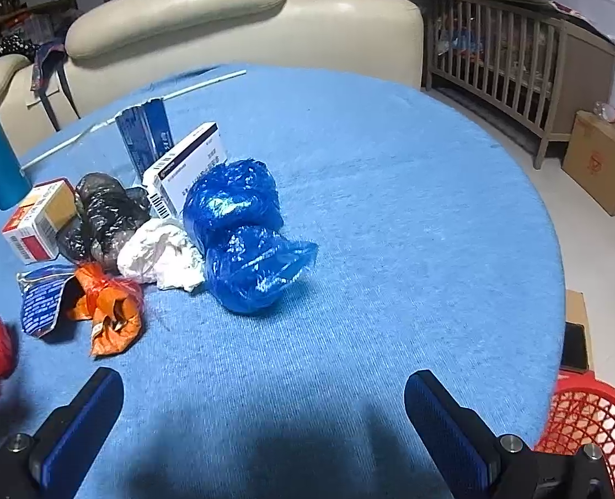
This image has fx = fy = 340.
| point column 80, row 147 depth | 0.46m |
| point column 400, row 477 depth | 0.13m |
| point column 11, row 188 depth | 0.35m |
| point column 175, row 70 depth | 0.67m |
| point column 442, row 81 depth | 2.36m |
